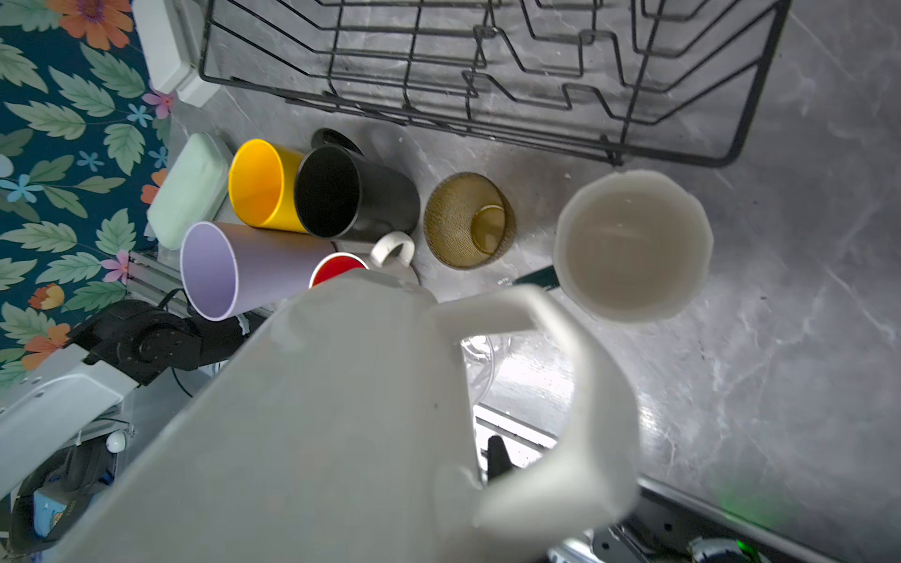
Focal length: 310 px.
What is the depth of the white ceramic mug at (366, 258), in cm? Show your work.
True span ≈ 8.9 cm
Opposite edges: (321, 260), (412, 257)
Span in pixels = √((412 - 321)² + (260 - 257)²) = 91 px
Distance from the camera = focal length · true span / span in pixels = 310 · 8.9 / 91 = 30.3 cm
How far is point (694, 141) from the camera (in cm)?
26.1
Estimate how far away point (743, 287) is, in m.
0.251
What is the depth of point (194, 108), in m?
0.498
